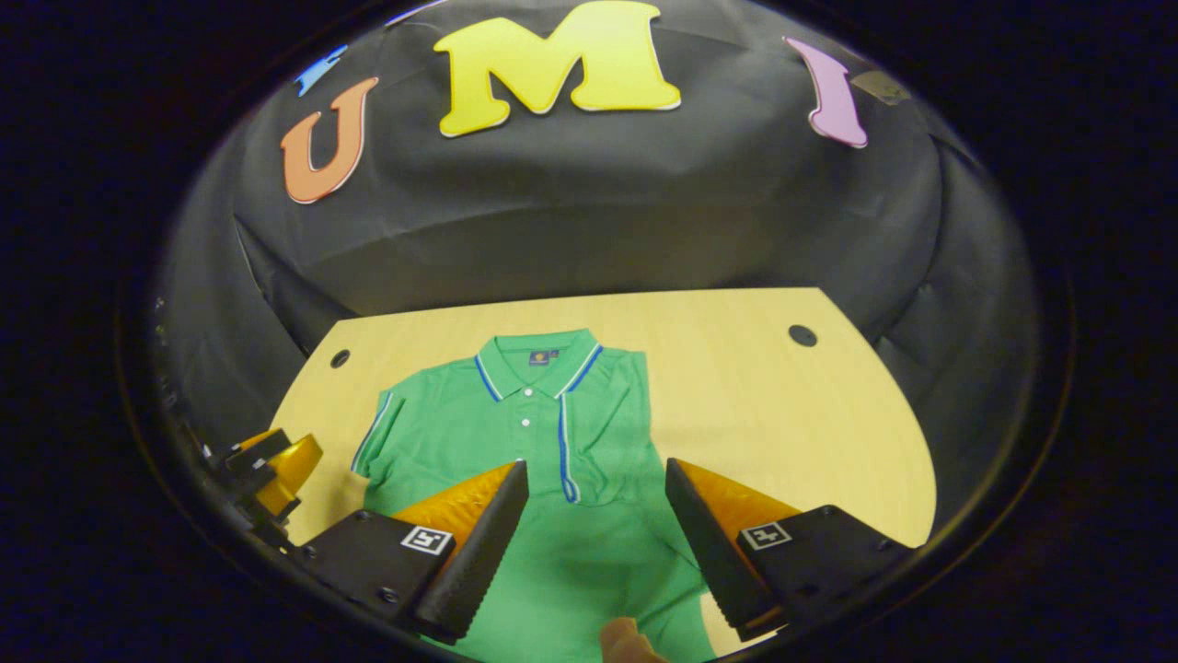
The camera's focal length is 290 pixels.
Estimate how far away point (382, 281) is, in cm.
47.5
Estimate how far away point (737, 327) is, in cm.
42.8
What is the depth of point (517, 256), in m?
0.463
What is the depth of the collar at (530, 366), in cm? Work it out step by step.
Actual size ≈ 15.8 cm
Edge pixels: (479, 371), (592, 361)
Size in pixels = √((592 - 479)² + (371 - 361)²) = 113 px
Depth = focal length · actual size / size in pixels = 290 · 15.8 / 113 = 40.5 cm
